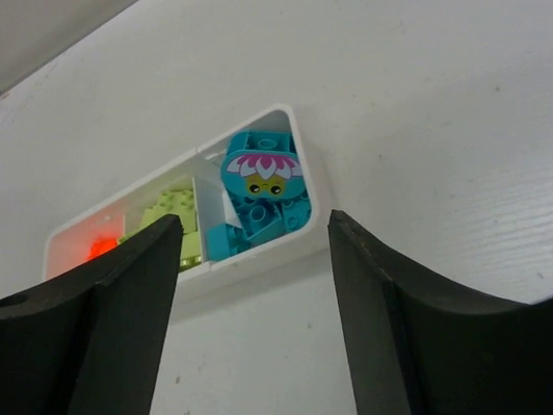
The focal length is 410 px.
Q: What distance along the pointing axis separates the jaws from the cyan-blue lego at pixel <261, 170>? Answer in meters.
A: roughly 0.10 meters
